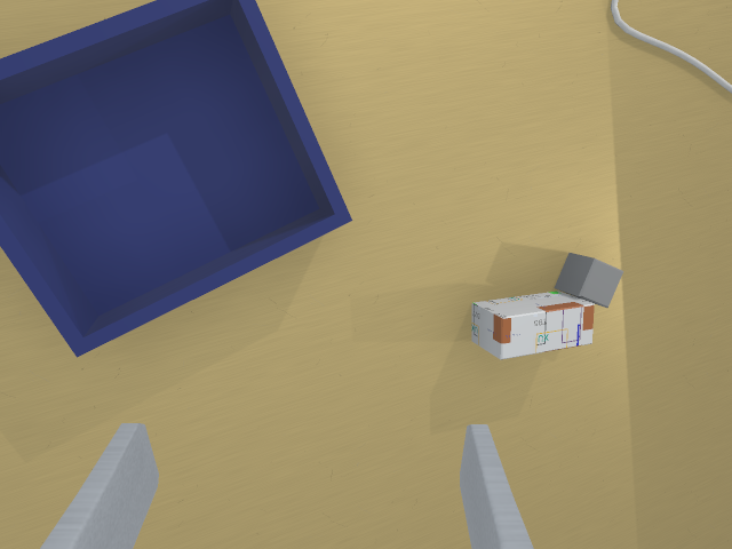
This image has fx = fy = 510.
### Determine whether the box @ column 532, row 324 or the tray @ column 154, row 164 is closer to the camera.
the tray

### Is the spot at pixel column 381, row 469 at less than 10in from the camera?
no

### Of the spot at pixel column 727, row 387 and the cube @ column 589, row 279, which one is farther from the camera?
the spot at pixel column 727, row 387

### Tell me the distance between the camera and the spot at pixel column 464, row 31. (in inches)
~11.8in

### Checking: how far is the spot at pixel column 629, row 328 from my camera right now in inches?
~15.1in

